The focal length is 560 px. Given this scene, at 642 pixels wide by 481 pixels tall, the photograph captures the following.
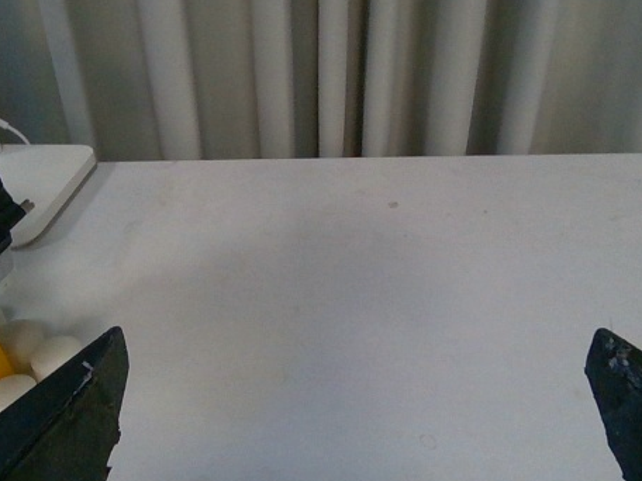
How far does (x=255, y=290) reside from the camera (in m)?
0.38

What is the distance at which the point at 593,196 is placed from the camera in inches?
19.16

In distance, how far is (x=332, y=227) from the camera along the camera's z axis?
44.8cm

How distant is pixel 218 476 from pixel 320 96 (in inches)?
14.93

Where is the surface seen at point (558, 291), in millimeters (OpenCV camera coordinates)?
(156, 34, 375)

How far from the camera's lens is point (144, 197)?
49.7 cm

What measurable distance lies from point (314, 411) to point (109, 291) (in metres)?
0.17

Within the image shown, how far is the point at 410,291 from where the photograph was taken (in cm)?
37.7

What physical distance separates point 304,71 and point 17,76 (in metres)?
0.29

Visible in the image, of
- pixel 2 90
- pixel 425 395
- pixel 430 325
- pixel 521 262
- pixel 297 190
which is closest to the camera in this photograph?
pixel 425 395

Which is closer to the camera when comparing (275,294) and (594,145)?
(275,294)

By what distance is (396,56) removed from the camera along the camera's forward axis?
1.718 feet

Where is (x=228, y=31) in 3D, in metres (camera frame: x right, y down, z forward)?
(-0.089, -0.201, 0.527)

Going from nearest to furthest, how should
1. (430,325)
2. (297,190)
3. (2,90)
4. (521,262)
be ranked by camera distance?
1. (430,325)
2. (521,262)
3. (297,190)
4. (2,90)

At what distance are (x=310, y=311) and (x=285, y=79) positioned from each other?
266 mm

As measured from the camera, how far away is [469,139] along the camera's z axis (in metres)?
0.59

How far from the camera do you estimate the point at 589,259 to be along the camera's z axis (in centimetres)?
40.5

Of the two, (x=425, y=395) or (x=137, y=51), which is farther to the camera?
(x=137, y=51)

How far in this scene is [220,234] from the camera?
1.447ft

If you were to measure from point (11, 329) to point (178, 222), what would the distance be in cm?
17.3

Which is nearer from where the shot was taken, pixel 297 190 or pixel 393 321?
pixel 393 321

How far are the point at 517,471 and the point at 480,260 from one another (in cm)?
17.1

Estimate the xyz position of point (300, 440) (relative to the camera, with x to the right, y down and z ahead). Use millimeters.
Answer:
(-10, 98, 279)
